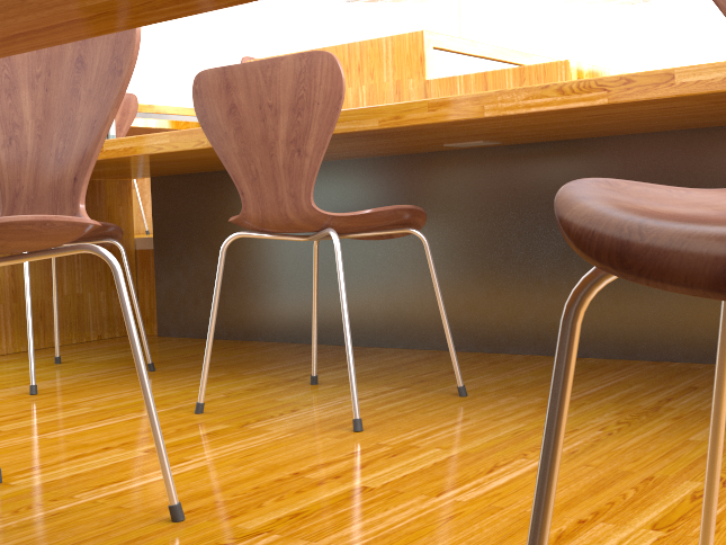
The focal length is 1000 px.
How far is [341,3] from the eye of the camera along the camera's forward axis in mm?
8578

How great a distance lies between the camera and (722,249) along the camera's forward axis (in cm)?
50

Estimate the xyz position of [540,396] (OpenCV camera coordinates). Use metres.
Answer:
(0.36, 0.25, 2.05)

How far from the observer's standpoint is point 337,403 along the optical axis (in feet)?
6.85

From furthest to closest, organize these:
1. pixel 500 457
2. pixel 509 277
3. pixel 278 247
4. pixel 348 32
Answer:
pixel 348 32, pixel 278 247, pixel 509 277, pixel 500 457

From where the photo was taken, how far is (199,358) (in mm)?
2890

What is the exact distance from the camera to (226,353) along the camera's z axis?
2985 millimetres

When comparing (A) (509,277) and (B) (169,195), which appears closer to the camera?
(A) (509,277)

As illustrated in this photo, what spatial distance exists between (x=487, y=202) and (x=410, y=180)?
26 cm

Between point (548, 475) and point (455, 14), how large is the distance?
7677 mm

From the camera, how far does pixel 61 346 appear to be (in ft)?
11.1

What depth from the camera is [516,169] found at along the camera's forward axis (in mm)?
2615

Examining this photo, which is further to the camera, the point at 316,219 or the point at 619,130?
the point at 619,130

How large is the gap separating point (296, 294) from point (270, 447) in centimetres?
142

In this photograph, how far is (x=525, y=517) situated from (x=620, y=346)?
4.26 feet

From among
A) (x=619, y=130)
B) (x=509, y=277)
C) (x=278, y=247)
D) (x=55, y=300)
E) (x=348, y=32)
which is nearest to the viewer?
(x=619, y=130)

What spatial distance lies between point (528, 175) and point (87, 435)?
4.27 ft

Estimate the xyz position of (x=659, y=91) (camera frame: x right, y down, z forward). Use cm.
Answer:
(49, -30, 163)

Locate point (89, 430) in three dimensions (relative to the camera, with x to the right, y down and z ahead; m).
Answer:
(-0.52, 0.30, 1.94)

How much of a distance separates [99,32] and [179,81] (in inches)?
359

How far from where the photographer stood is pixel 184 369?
268 centimetres

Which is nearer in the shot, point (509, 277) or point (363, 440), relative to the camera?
point (363, 440)

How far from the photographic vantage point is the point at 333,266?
302 cm
